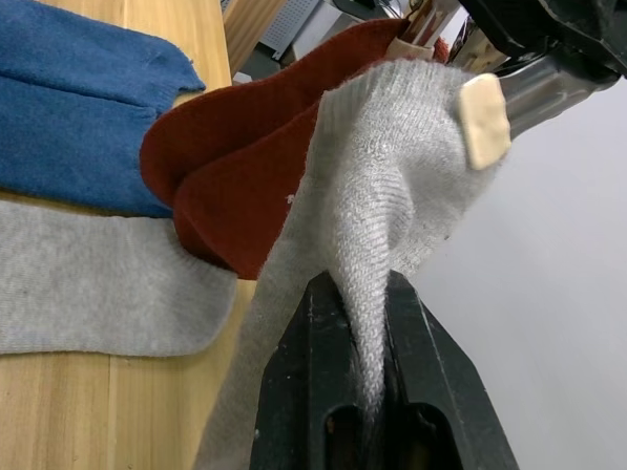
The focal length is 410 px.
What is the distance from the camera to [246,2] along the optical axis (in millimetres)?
476

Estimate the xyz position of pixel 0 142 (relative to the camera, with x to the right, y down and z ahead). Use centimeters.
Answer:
(-19.0, -5.6, 24.8)

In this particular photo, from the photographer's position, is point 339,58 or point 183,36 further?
point 183,36

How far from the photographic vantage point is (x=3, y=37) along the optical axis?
281 millimetres

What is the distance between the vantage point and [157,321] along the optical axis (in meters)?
0.26

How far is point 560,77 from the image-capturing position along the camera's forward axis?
4.15 inches

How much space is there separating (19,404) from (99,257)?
9.1 cm

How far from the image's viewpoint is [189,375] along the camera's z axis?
10.21 inches

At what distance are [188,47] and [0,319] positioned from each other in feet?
1.05

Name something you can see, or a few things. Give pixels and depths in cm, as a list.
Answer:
- light grey sock [391, 185]: 8.6 cm

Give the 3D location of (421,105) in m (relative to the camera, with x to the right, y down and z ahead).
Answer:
(0.024, -0.028, 0.089)

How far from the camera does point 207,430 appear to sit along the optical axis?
4.72 inches

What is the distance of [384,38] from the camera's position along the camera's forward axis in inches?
5.91

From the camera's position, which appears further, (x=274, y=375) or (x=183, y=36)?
(x=183, y=36)

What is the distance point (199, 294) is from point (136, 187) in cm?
8.9

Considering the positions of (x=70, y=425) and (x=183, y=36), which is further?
(x=183, y=36)

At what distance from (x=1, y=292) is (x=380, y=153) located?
22.4 cm

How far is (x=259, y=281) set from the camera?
0.12m
